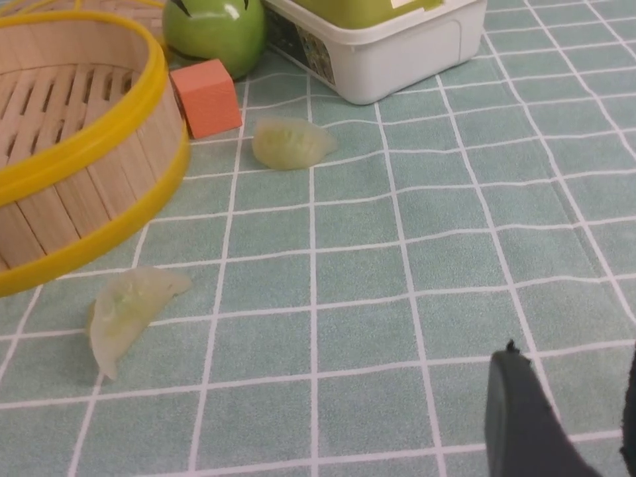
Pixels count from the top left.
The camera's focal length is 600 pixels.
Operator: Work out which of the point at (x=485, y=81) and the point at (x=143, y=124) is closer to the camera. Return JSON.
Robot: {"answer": "point at (x=143, y=124)"}
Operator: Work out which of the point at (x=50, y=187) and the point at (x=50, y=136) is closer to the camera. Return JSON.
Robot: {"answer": "point at (x=50, y=187)"}
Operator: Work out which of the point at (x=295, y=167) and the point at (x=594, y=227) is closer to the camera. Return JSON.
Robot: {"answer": "point at (x=594, y=227)"}
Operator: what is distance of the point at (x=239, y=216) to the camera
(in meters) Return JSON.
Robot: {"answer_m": 0.350}
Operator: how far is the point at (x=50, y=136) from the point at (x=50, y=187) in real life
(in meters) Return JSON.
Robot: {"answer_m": 0.099}
